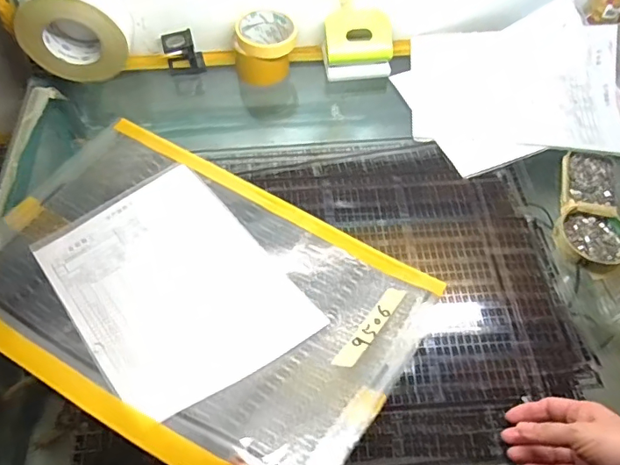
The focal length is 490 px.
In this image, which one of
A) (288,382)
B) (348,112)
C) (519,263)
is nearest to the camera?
(288,382)

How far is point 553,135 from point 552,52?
0.502ft

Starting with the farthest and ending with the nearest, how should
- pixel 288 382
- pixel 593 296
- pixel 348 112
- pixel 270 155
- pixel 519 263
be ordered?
pixel 348 112, pixel 593 296, pixel 270 155, pixel 519 263, pixel 288 382

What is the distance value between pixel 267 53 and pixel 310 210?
10.22 inches

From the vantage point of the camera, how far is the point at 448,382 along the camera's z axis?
515mm

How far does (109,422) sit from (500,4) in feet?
3.258

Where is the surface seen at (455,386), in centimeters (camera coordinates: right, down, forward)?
(15.2, 16.0, 51.2)

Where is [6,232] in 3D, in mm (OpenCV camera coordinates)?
(-380, 0, 612)

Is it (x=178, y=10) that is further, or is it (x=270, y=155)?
(x=178, y=10)

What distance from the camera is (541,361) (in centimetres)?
52.6

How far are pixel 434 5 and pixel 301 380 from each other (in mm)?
905

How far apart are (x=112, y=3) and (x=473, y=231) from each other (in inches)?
23.84

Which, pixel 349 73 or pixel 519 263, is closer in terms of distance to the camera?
pixel 519 263

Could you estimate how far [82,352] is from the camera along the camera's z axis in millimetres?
507

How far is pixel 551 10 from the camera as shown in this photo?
0.771 meters

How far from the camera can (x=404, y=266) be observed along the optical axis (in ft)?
1.894

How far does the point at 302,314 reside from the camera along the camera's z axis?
0.540m

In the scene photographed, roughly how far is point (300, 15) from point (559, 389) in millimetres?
635

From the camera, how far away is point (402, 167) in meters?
0.669

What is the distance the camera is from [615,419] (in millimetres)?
409

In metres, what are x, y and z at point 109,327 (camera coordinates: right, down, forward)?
(-0.218, 0.103, 0.533)

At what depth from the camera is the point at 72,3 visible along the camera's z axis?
0.656m

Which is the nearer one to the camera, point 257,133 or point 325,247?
point 325,247
